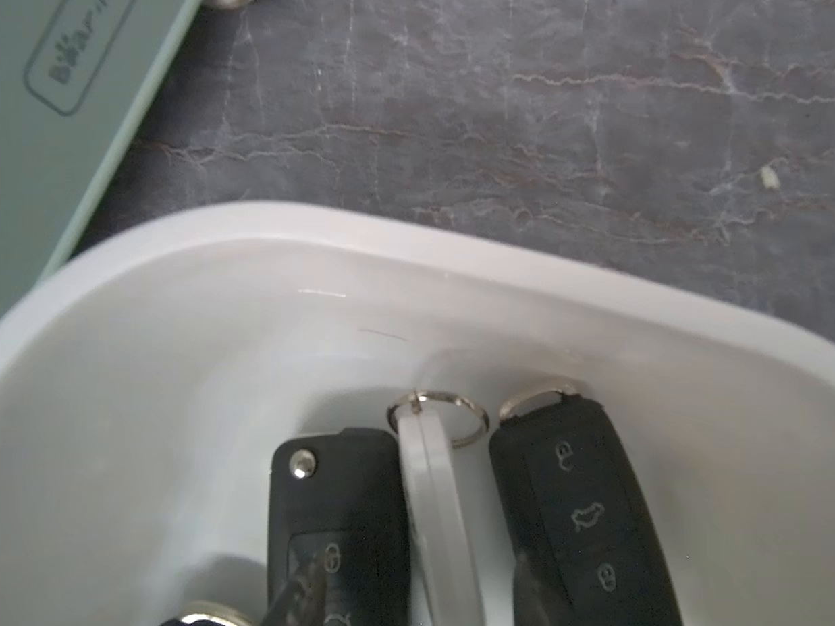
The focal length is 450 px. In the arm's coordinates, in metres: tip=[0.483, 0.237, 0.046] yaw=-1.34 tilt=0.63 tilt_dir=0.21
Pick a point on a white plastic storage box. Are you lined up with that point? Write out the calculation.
White plastic storage box: at (345, 233)
Spot straight below the gripper: (420, 545)
Error right in the image ≈ -0.012 m
Error up in the image ≈ 0.057 m
Image right, in the arm's axes = (cos(yaw), sin(yaw)) = (cos(-1.34), sin(-1.34)) = (0.229, -0.973)
Image up, in the arm's axes = (-sin(yaw), cos(yaw)) = (0.973, 0.229)
Move = error right × image right + error up × image up = -0.012 × (0.229, -0.973) + 0.057 × (0.973, 0.229) = (0.053, 0.025) m
Target = tip + move = (0.483, 0.237) + (0.053, 0.025) = (0.536, 0.262) m
Length of the move = √(0.053² + 0.025²) = 0.059 m
Lined up (within 0.02 m)? 0.059 ≥ 0.02, so no
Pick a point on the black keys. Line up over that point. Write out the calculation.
Black keys: at (339, 490)
Spot straight below the gripper: (420, 545)
Error right in the image ≈ -0.020 m
Error up in the image ≈ 0.013 m
Image right, in the arm's axes = (cos(yaw), sin(yaw)) = (cos(-1.34), sin(-1.34)) = (0.229, -0.973)
Image up, in the arm's axes = (-sin(yaw), cos(yaw)) = (0.973, 0.229)
Move = error right × image right + error up × image up = -0.020 × (0.229, -0.973) + 0.013 × (0.973, 0.229) = (0.008, 0.022) m
Target = tip + move = (0.483, 0.237) + (0.008, 0.022) = (0.491, 0.259) m
Length of the move = √(0.008² + 0.022²) = 0.023 m
Already lined up (within 0.02 m)? 0.023 ≥ 0.02, so no
